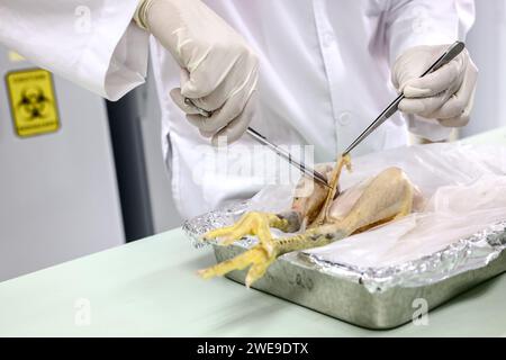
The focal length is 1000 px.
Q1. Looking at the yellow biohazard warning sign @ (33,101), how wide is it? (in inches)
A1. 3.1 in

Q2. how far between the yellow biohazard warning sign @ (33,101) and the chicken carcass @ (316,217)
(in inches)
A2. 30.7 in

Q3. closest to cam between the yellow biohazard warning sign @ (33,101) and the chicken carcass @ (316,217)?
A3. the chicken carcass

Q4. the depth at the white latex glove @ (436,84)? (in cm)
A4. 116.7 cm

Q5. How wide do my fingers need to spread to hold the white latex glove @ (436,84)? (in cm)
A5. 9.7 cm

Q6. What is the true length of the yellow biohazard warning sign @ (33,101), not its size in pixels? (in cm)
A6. 11.4 cm

